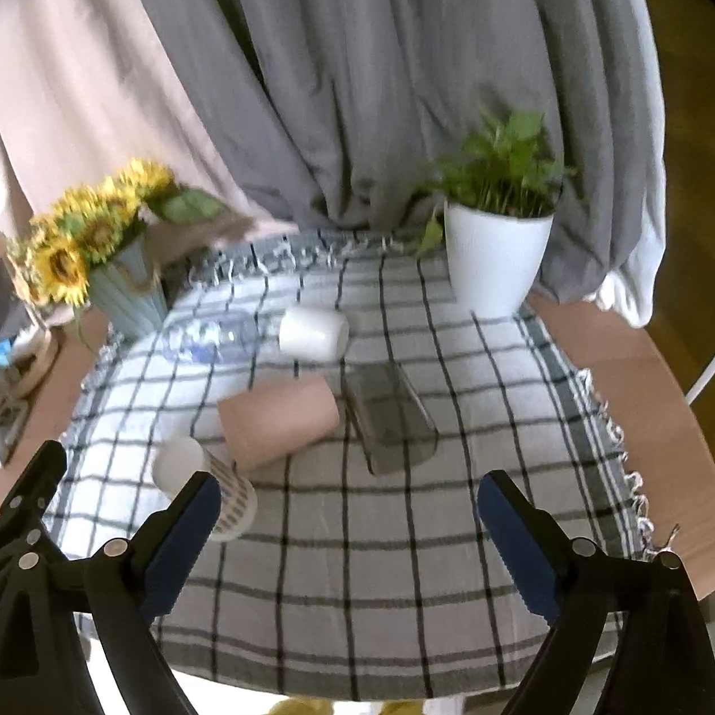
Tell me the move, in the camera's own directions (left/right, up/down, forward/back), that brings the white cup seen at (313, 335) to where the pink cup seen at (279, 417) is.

2.3 cm left, 8.1 cm down, 7.5 cm back.

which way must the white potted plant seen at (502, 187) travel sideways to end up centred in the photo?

Left.

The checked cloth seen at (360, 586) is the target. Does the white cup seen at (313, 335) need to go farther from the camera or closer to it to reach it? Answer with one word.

Closer.

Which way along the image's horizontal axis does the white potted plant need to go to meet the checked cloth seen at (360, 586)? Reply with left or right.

Left.

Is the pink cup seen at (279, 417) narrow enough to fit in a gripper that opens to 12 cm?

Yes.

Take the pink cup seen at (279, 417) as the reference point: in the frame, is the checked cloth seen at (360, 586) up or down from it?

Down.

